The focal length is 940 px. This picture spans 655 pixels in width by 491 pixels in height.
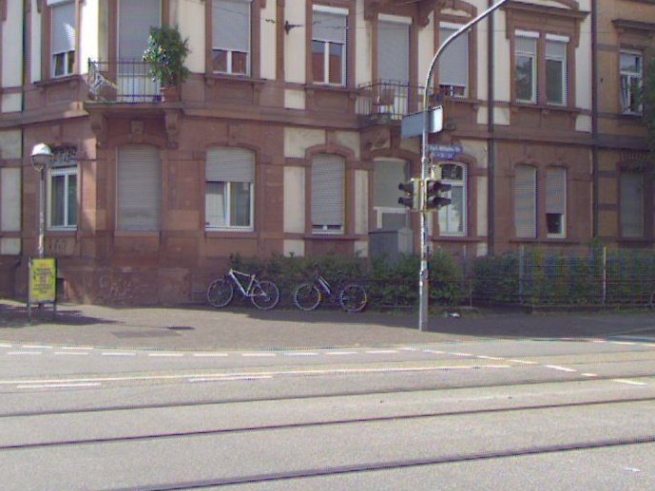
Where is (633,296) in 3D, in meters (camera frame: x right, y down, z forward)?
(7.36, 1.19, 23.97)

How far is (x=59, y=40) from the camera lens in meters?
23.2

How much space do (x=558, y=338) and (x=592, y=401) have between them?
22.4ft

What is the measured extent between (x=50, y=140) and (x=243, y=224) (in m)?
5.32

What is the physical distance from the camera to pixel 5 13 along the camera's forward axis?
2420cm

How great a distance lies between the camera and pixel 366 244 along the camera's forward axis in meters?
24.5

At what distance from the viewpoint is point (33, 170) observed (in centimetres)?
2348

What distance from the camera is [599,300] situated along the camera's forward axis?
2354 cm

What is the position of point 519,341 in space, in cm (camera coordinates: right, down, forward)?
(298, 145, 1533)

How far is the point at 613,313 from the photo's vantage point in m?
21.0

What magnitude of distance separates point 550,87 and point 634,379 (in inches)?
762

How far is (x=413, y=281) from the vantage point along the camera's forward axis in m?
22.1

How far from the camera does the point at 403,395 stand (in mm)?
9536

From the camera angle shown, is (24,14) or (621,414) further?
(24,14)

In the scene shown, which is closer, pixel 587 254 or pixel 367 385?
pixel 367 385

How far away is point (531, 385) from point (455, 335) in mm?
6565

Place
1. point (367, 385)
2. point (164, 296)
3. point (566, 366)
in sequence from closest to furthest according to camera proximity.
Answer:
point (367, 385), point (566, 366), point (164, 296)

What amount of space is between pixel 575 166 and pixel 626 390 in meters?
19.7

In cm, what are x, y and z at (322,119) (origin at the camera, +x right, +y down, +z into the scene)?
(-17, -319, 2463)

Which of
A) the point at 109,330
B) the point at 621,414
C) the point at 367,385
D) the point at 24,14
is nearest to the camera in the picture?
the point at 621,414

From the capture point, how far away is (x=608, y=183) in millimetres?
30014

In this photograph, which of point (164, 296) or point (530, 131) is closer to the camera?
point (164, 296)

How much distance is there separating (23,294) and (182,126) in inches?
231
